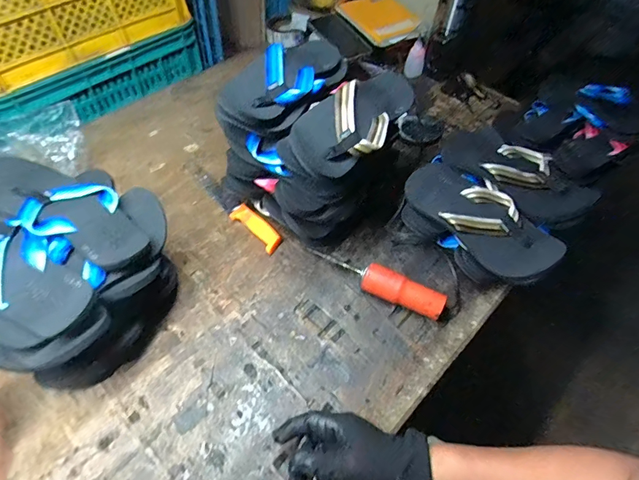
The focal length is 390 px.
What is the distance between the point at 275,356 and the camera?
56.5 cm

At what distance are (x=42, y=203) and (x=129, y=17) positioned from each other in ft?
1.85

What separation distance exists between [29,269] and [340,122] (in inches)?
16.62

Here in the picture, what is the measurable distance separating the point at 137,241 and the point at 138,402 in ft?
0.70

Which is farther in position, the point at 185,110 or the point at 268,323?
the point at 185,110

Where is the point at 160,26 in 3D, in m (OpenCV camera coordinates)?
(-0.371, -0.500, 0.919)

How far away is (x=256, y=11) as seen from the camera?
102.7 centimetres

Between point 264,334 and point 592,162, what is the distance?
2.235 ft

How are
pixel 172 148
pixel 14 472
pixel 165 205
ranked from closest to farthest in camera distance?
pixel 14 472 < pixel 165 205 < pixel 172 148

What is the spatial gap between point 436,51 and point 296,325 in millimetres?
750

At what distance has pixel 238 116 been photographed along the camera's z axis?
514mm

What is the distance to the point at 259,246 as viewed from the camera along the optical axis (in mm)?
673

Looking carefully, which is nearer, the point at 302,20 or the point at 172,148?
the point at 172,148

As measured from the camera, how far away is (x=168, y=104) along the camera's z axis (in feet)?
3.01

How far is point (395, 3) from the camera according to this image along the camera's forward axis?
1022mm

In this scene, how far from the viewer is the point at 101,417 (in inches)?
20.08

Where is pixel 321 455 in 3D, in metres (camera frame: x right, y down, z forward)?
(0.002, 0.235, 0.430)

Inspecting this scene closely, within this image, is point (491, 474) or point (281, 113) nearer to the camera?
point (491, 474)

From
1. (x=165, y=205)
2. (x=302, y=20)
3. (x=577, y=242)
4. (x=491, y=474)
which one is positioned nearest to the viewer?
(x=491, y=474)

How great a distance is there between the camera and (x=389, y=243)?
678 millimetres

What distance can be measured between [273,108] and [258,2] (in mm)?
648

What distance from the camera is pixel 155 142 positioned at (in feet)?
2.71

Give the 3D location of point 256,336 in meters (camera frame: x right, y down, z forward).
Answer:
(-0.094, 0.142, 0.582)
